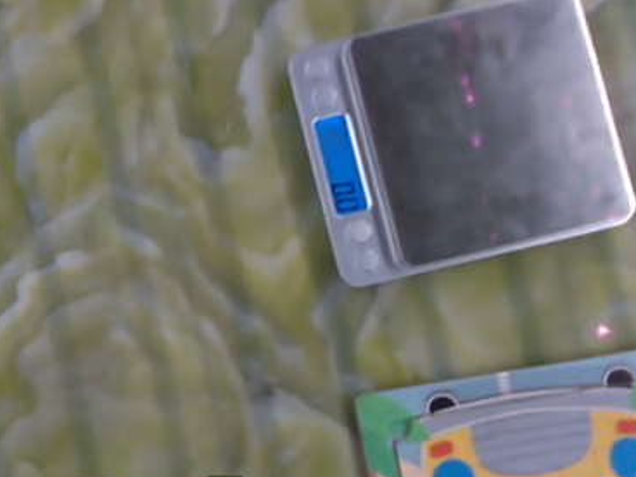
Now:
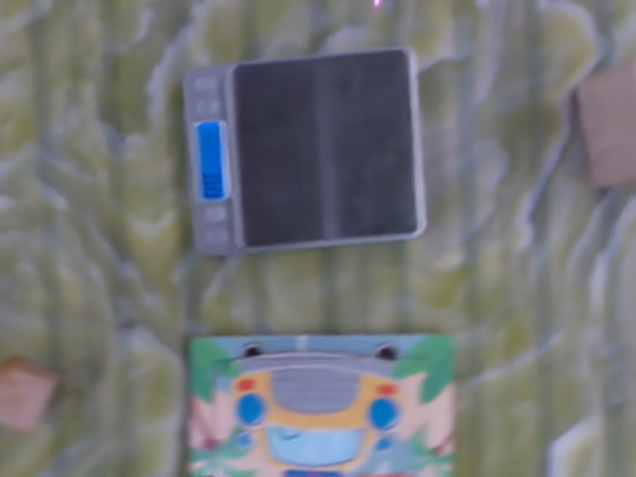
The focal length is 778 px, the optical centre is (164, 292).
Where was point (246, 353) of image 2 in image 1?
[432, 407]
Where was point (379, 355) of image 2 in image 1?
[607, 382]
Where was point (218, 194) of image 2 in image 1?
[357, 206]
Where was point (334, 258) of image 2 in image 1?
[521, 265]
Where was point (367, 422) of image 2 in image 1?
[611, 473]
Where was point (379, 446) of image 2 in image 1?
out of view
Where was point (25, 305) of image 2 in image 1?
[125, 387]
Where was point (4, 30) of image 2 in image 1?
[50, 43]
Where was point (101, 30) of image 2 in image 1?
[171, 24]
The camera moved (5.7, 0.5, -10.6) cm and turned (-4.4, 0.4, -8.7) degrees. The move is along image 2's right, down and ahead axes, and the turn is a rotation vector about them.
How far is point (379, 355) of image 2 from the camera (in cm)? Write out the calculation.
In image 1: (607, 382)
Lens distortion: small
With the camera's turn undone = (607, 382) rotated by (4.4, -0.4, 8.7) degrees = (582, 386)
Shift in x = 582 - 379 = 203 px
Pixels from centre = 582 - 164 = 418 px
Depth = (focal length * move right - pixels from centre * move ahead) / shift = (778 * 5.7 - 418 * (-10.6)) / 203 = (4434.6 - (-4430.8)) / 203 = 8865.4 / 203 = 43.7 cm
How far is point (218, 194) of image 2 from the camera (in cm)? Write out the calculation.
In image 1: (357, 206)
Lens distortion: small
With the camera's turn undone = (357, 206) rotated by (4.4, -0.4, 8.7) degrees = (369, 176)
Shift in x = 369 - 218 = 151 px
Pixels from centre = 369 - 164 = 205 px
Depth = (focal length * move right - pixels from centre * move ahead) / shift = (778 * 5.7 - 205 * (-10.6)) / 151 = (4434.6 - (-2173)) / 151 = 6607.6 / 151 = 43.8 cm
